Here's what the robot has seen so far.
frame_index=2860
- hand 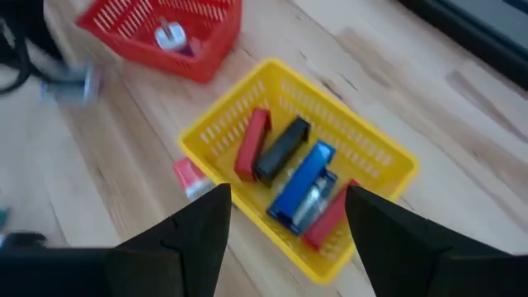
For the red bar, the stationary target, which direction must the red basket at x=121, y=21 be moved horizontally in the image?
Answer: Right.
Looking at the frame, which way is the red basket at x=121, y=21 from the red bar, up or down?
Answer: Up.
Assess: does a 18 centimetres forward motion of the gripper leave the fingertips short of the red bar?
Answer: No.
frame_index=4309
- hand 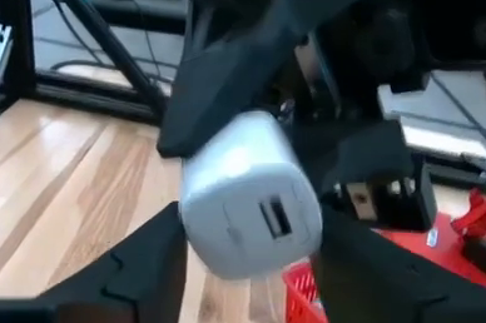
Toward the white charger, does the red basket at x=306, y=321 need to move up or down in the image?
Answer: Up.
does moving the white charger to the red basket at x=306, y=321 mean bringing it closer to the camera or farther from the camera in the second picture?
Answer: Farther.
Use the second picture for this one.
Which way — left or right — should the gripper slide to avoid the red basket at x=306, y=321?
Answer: Left.
